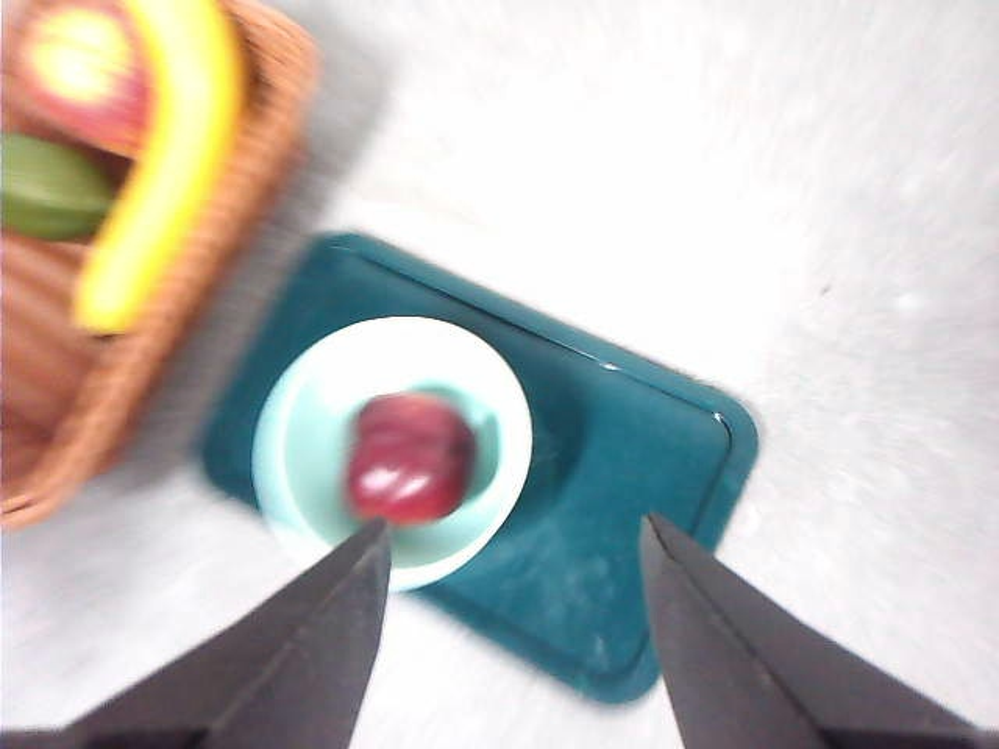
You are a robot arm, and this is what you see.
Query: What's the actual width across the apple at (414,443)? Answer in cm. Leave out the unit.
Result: 5.5
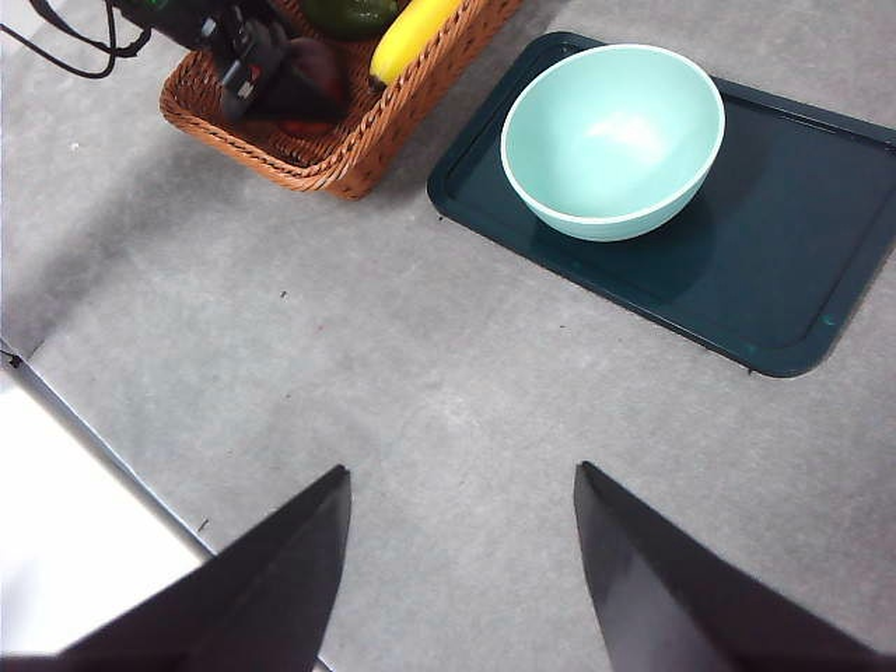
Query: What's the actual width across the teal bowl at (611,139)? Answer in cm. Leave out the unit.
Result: 12.0
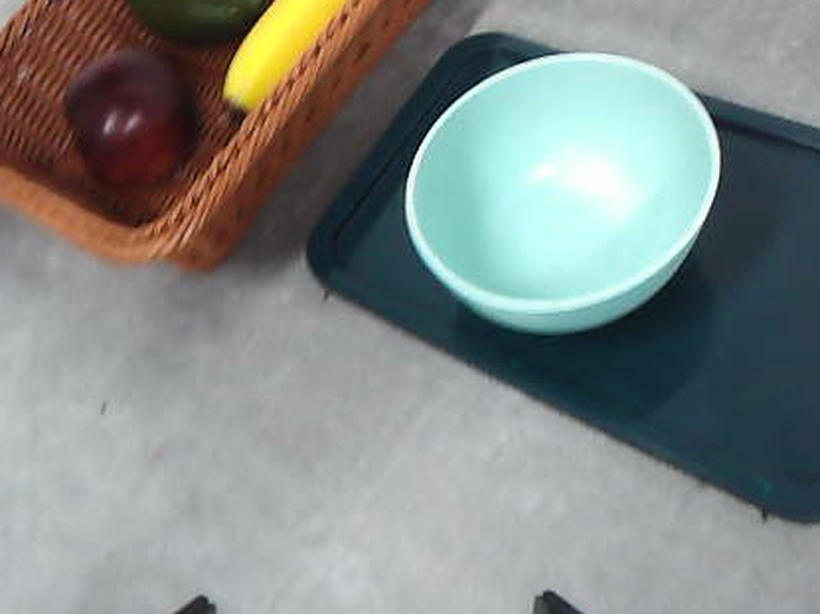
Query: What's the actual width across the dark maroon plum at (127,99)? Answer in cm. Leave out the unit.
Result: 5.8
